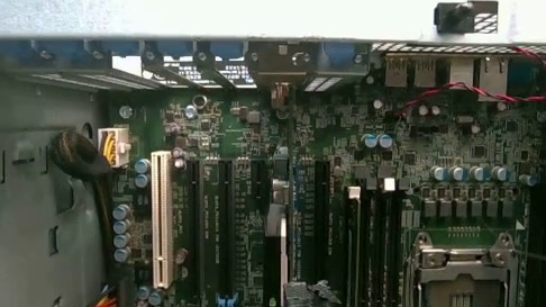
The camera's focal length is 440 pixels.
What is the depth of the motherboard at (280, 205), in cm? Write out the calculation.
Real span ≈ 27.5 cm
Edge pixels: (114, 203), (530, 209)
Apparent span = √((530 − 114)² + (209 − 203)²) = 416 px
Distance from the camera = focal length × real span ÷ apparent span = 440 × 27.5 ÷ 416 = 29.1 cm
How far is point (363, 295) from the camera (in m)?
0.292
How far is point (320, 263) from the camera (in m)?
0.290
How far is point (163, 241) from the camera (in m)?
0.277
